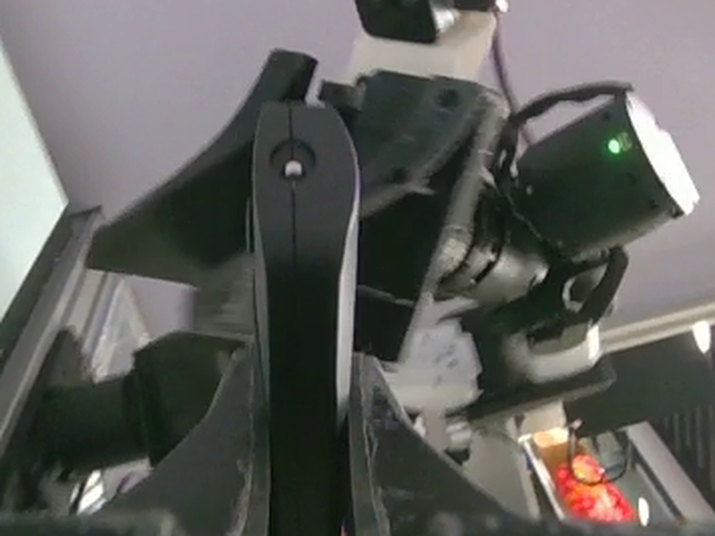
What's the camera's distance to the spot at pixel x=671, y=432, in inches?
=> About 194.1 inches.
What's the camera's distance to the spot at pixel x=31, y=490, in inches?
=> About 18.6 inches.
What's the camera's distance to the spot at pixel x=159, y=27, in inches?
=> About 28.0 inches.
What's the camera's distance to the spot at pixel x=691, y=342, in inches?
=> About 42.0 inches.
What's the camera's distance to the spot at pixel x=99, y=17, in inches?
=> About 27.5 inches.
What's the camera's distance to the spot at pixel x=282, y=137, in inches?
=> About 3.8 inches.
